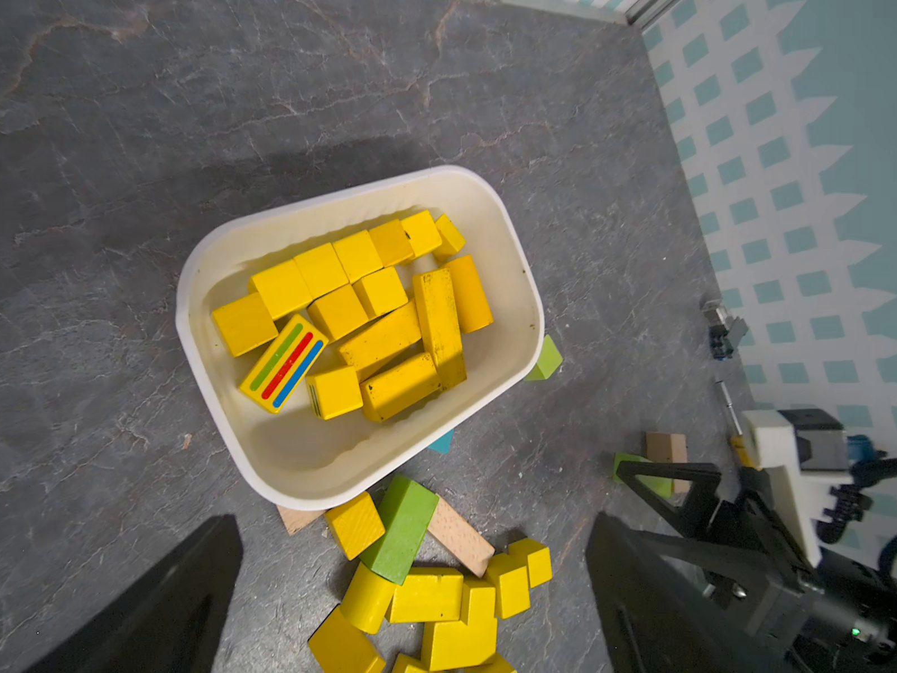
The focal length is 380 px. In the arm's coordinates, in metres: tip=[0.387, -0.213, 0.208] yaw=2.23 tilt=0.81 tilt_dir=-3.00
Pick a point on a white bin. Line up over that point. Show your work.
White bin: at (310, 461)
Going straight down, the gripper lands at: (287, 459)
Offset right in the picture ≈ 0.016 m
Offset up in the picture ≈ -0.002 m
Picture right, in the arm's axes = (cos(yaw), sin(yaw)) = (cos(2.23), sin(2.23)) = (-0.612, 0.790)
Picture up, in the arm's axes = (-sin(yaw), cos(yaw)) = (-0.790, -0.612)
Move = offset right × picture right + offset up × picture up = 0.016 × (-0.612, 0.790) + (-0.002) × (-0.790, -0.612) = (-0.008, 0.014) m
New position = tip + move = (0.387, -0.213) + (-0.008, 0.014) = (0.379, -0.199) m
Length of the move = √((-0.008)² + 0.014²) = 0.016 m
Lined up already (within 0.02 m)? 0.016 < 0.02, so yes
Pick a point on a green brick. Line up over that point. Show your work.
Green brick: at (407, 506)
Going straight down, the gripper lands at: (287, 459)
Offset right in the picture ≈ 0.083 m
Offset up in the picture ≈ -0.032 m
Picture right, in the arm's axes = (cos(yaw), sin(yaw)) = (cos(2.23), sin(2.23)) = (-0.612, 0.790)
Picture up, in the arm's axes = (-sin(yaw), cos(yaw)) = (-0.790, -0.612)
Move = offset right × picture right + offset up × picture up = 0.083 × (-0.612, 0.790) + (-0.032) × (-0.790, -0.612) = (-0.026, 0.085) m
New position = tip + move = (0.387, -0.213) + (-0.026, 0.085) = (0.361, -0.128) m
Length of the move = √((-0.026)² + 0.085²) = 0.089 m
Lined up already (within 0.02 m)? 0.089 ≥ 0.02, so no
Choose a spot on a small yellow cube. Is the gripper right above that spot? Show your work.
Small yellow cube: at (243, 318)
Going straight down, the gripper lands at: (287, 459)
Offset right in the picture ≈ -0.036 m
Offset up in the picture ≈ 0.082 m
Picture right, in the arm's axes = (cos(yaw), sin(yaw)) = (cos(2.23), sin(2.23)) = (-0.612, 0.790)
Picture up, in the arm's axes = (-sin(yaw), cos(yaw)) = (-0.790, -0.612)
Move = offset right × picture right + offset up × picture up = -0.036 × (-0.612, 0.790) + 0.082 × (-0.790, -0.612) = (-0.043, -0.079) m
New position = tip + move = (0.387, -0.213) + (-0.043, -0.079) = (0.344, -0.292) m
Length of the move = √((-0.043)² + (-0.079)²) = 0.090 m
Lined up (within 0.02 m)? 0.090 ≥ 0.02, so no
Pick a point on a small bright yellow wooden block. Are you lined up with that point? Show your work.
Small bright yellow wooden block: at (280, 286)
Going straight down, the gripper lands at: (287, 459)
Offset right in the picture ≈ -0.016 m
Offset up in the picture ≈ 0.106 m
Picture right, in the arm's axes = (cos(yaw), sin(yaw)) = (cos(2.23), sin(2.23)) = (-0.612, 0.790)
Picture up, in the arm's axes = (-sin(yaw), cos(yaw)) = (-0.790, -0.612)
Move = offset right × picture right + offset up × picture up = -0.016 × (-0.612, 0.790) + 0.106 × (-0.790, -0.612) = (-0.074, -0.078) m
New position = tip + move = (0.387, -0.213) + (-0.074, -0.078) = (0.313, -0.291) m
Length of the move = √((-0.074)² + (-0.078)²) = 0.108 m
Lined up (within 0.02 m)? 0.108 ≥ 0.02, so no
